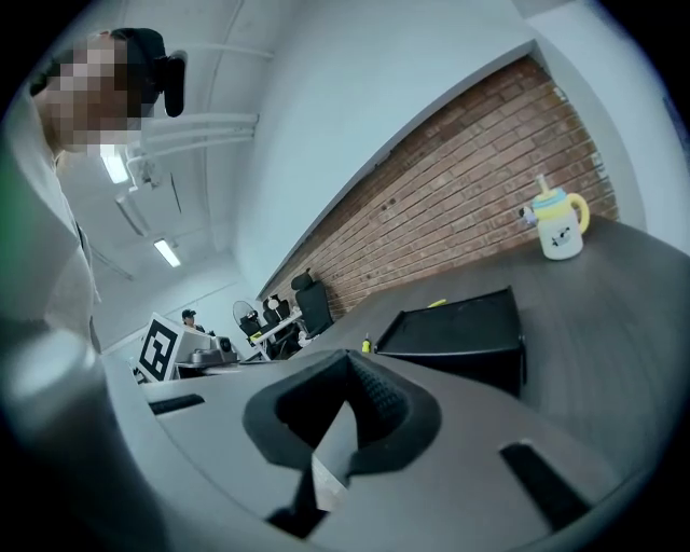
1. Which of the spot at 401,301 and the spot at 210,287 is at the front, depth-wise? Answer in a sentence.
The closer one is the spot at 401,301.
2. delta depth the spot at 427,228 vs the spot at 450,181? Use mm. Answer in a sentence.
The spot at 427,228 sits 164 mm further back.
3. Distance from camera to the spot at 229,220 minus distance to the spot at 447,229: what is it? Use mm. Tell me briefly.
2160 mm farther.
